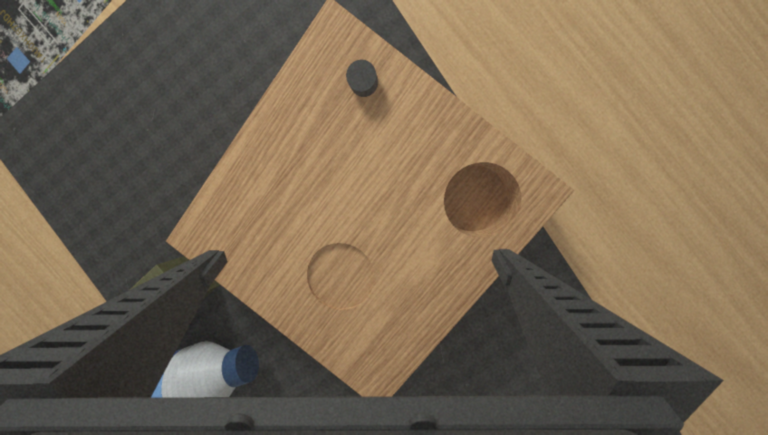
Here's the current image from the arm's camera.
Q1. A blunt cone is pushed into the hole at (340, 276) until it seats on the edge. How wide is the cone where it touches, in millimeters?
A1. 49

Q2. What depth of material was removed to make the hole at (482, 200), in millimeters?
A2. 30

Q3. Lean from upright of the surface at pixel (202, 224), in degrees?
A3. 90

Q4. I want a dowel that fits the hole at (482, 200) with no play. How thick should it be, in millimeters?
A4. 50

